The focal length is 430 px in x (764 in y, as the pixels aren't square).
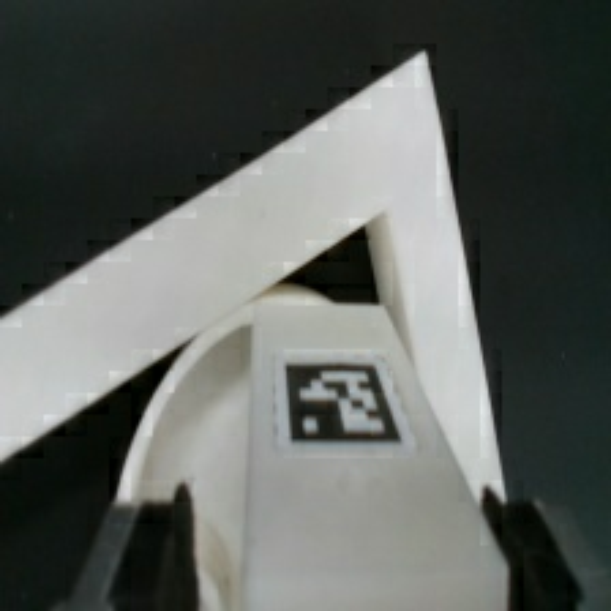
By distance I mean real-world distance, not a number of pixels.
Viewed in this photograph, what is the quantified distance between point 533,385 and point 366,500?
12.4 centimetres

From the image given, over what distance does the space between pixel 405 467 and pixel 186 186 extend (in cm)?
9.8

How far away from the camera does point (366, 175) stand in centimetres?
12.3

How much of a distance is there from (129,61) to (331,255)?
0.075 meters

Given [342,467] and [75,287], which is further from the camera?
[75,287]

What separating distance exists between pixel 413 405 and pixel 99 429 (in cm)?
10.8

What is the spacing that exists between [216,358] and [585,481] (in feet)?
0.479

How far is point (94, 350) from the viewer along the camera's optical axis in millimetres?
116

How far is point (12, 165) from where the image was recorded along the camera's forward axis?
0.137 metres

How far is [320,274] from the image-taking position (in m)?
0.152

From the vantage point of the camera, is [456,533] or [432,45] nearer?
[456,533]

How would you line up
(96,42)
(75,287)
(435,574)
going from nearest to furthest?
(435,574) → (75,287) → (96,42)

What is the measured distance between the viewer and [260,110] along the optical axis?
0.146 metres

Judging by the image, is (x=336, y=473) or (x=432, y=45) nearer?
(x=336, y=473)

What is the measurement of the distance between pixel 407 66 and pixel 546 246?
77 millimetres

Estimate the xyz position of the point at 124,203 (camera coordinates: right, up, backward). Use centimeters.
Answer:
(-6.1, 1.8, -14.2)

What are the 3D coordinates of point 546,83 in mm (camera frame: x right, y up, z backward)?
(87, 45, -158)

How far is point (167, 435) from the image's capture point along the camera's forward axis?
5.40 inches

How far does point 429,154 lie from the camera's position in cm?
12.5

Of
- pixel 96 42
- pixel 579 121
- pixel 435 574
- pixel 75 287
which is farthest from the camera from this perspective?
pixel 579 121

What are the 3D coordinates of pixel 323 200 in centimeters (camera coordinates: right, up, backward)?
(0.4, 1.6, -12.2)

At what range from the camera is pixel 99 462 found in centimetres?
14.6

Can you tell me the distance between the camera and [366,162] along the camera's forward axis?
0.123 metres
